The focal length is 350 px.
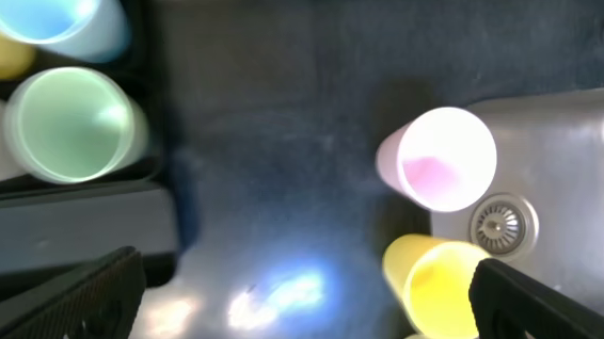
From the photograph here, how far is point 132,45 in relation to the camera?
0.302 meters

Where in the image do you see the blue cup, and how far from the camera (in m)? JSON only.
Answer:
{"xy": [46, 10], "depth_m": 0.246}

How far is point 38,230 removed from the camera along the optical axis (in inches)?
11.84

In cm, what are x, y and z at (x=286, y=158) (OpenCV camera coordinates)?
(-1.6, -1.1, 34.2)

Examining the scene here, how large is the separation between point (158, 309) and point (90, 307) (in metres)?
0.268

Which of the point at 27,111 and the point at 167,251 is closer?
the point at 27,111

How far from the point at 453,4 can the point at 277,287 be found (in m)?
0.351

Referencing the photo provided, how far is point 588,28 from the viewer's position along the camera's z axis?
1.325 feet

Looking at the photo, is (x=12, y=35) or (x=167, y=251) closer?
(x=12, y=35)

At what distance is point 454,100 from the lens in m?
0.374

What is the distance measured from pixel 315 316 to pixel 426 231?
141 mm

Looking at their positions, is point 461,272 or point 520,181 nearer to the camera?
point 461,272

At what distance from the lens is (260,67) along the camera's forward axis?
13.47 inches

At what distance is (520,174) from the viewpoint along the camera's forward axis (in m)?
0.382

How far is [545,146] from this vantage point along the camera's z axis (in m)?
0.388

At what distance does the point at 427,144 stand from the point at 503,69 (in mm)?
149

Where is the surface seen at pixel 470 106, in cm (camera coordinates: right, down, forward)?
(18.0, -6.8, 37.6)

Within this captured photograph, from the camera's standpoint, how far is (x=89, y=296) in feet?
0.257
